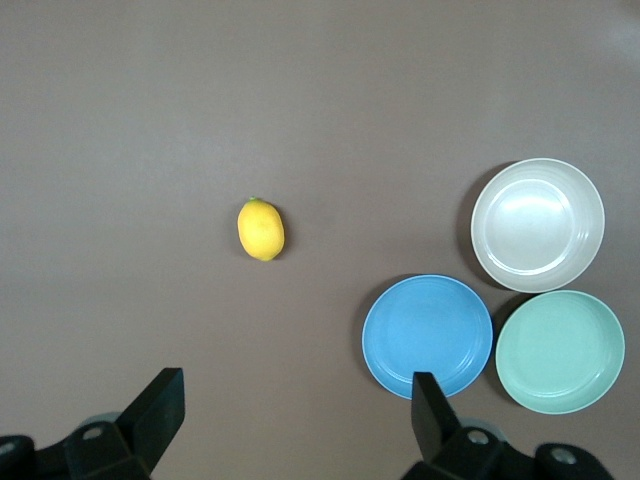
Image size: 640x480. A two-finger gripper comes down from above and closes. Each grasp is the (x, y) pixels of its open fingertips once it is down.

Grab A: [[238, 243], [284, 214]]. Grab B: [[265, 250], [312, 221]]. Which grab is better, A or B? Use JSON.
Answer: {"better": "A", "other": "finger_hits_object"}

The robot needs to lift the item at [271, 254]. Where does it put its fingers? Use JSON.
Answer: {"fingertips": [[233, 229], [292, 229]]}

